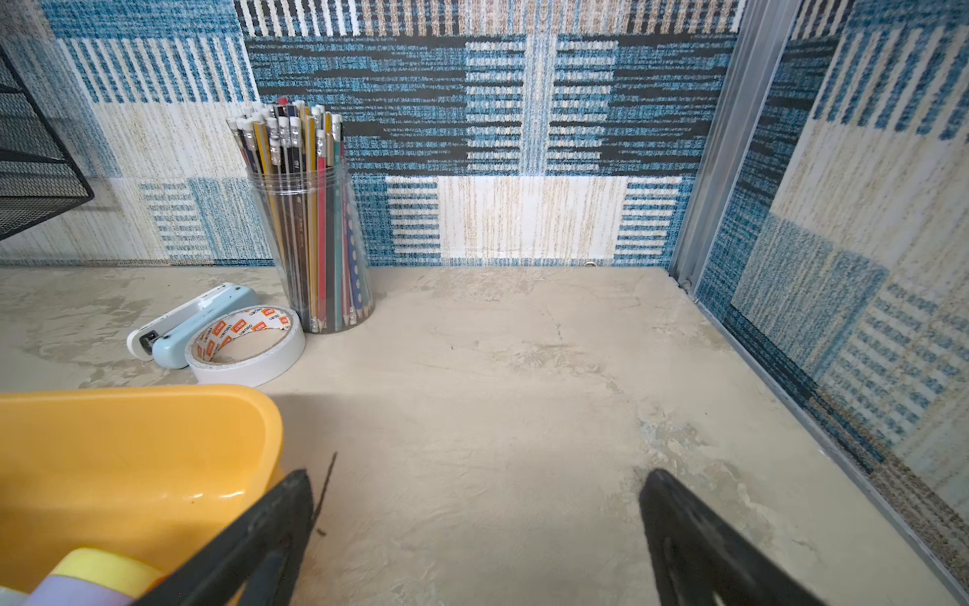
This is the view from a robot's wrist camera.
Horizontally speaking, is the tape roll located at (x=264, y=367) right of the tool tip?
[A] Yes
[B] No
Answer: B
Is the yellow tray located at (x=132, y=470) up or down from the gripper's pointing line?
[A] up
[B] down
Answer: B
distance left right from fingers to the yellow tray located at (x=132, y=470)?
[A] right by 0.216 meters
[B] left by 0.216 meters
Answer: B
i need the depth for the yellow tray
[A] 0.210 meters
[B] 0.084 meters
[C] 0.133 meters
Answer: A
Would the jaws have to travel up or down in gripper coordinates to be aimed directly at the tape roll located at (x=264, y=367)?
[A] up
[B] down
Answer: B
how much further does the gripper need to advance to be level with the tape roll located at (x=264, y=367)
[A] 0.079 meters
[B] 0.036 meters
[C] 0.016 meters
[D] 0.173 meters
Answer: D
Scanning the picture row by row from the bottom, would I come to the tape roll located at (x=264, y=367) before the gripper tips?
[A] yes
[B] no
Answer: B
